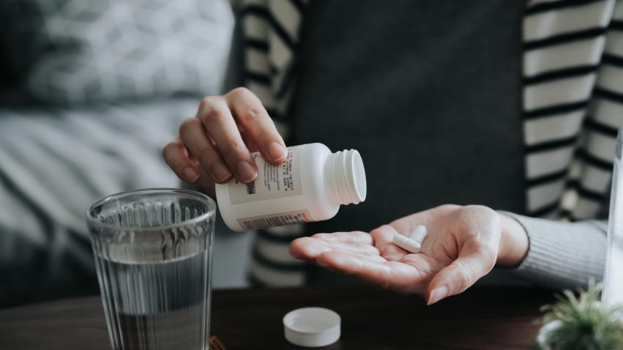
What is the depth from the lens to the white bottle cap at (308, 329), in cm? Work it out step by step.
Opposite edges: (283, 327), (341, 327)
Real size across the view: about 6.2 cm
Apparent size = 341 - 283 = 58 px
Focal length: about 590 px
Distance = focal length * real size / apparent size = 590 * 6.2 / 58 = 63.1 cm
